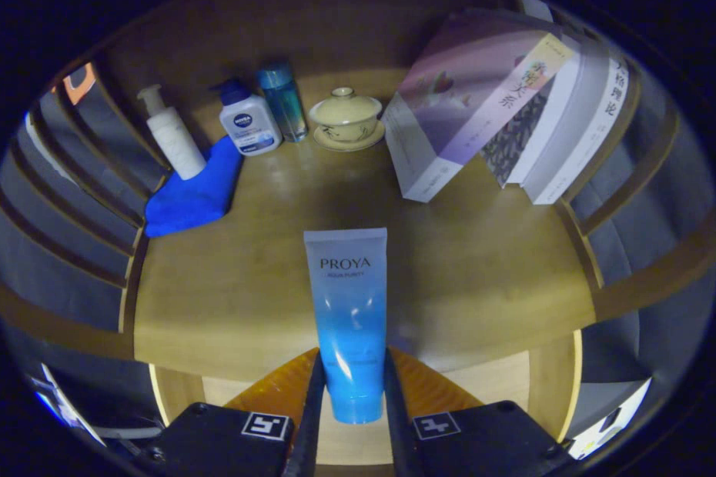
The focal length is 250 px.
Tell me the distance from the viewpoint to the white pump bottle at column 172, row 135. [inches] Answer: roughly 8.5 in
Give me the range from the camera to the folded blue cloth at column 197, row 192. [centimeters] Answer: roughly 25.3 cm
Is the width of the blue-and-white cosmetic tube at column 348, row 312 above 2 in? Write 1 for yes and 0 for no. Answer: 0
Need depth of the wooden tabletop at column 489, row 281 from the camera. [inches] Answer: roughly 7.9 in
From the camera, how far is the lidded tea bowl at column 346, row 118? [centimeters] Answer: roughly 22.9 cm
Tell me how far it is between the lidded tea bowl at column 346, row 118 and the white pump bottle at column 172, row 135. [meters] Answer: roughly 0.231 m
